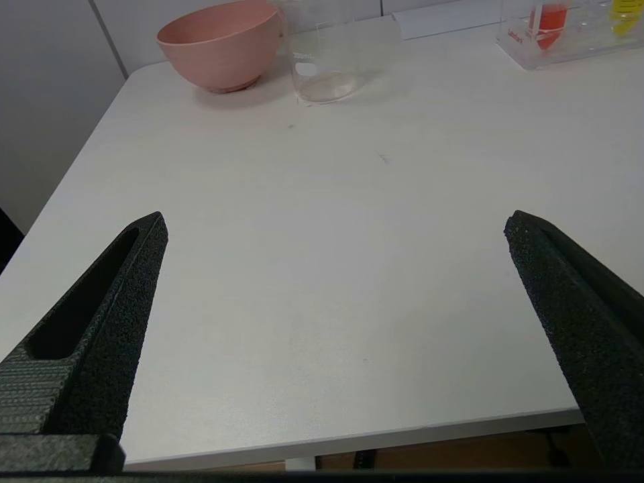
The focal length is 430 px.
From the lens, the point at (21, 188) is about 85 centimetres away.
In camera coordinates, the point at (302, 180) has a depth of 36 centimetres.
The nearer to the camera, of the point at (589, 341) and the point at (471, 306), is the point at (589, 341).
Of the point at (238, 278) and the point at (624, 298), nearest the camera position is the point at (624, 298).
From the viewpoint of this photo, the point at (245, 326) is 27 centimetres away.
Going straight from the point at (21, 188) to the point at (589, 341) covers 102 centimetres.
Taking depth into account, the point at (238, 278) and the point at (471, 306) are 15 centimetres apart.
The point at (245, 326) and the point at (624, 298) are 22 centimetres apart.
